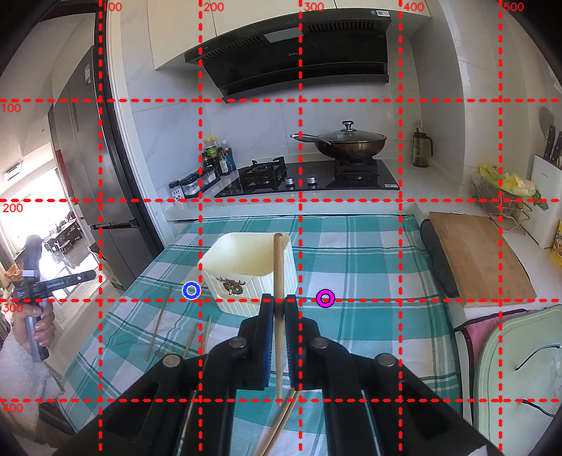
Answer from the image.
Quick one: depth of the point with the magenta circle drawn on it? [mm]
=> Around 426 mm
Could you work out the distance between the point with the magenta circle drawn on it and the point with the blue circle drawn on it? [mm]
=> Around 334 mm
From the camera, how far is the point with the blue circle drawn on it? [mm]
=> Around 517 mm
